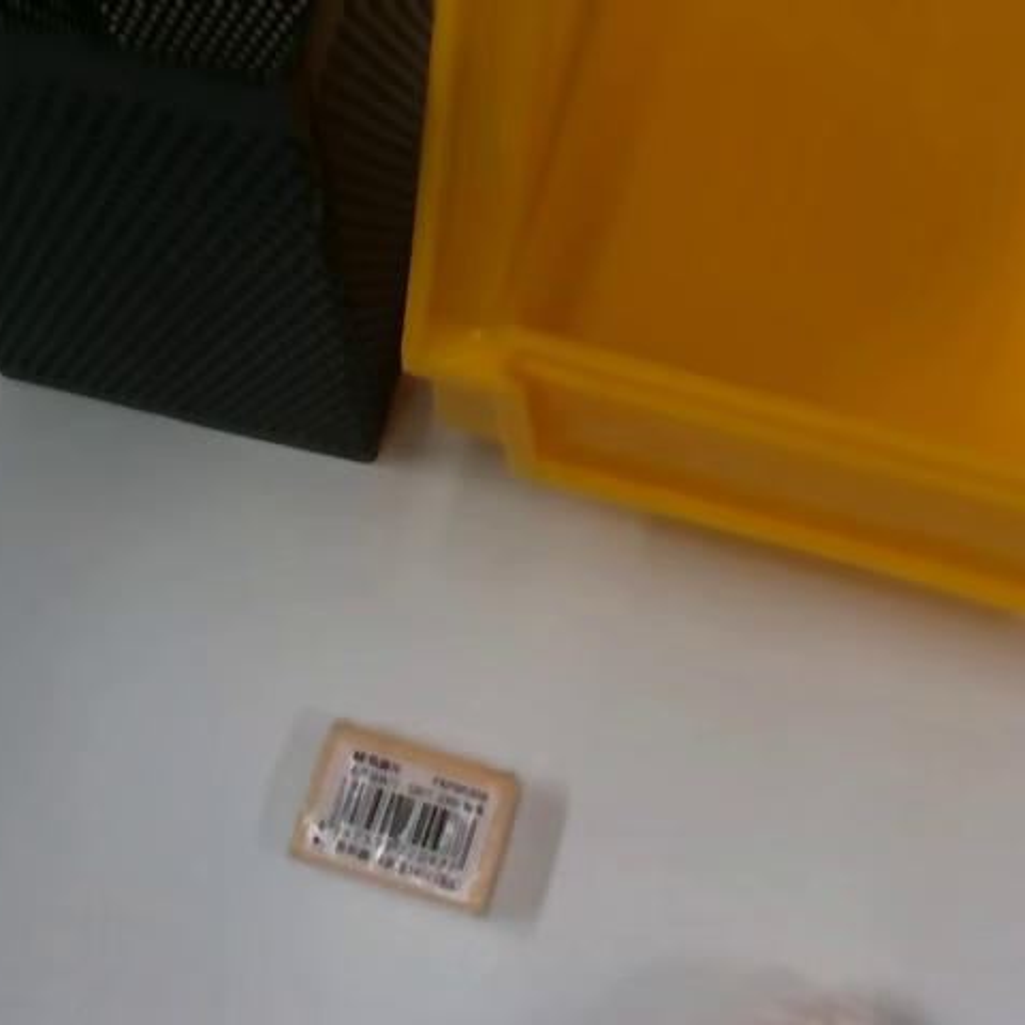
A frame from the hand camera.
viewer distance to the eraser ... 0.203 m
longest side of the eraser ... 0.032 m
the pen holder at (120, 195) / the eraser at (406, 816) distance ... 0.102 m
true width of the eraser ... 0.022 m
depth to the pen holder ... 0.163 m
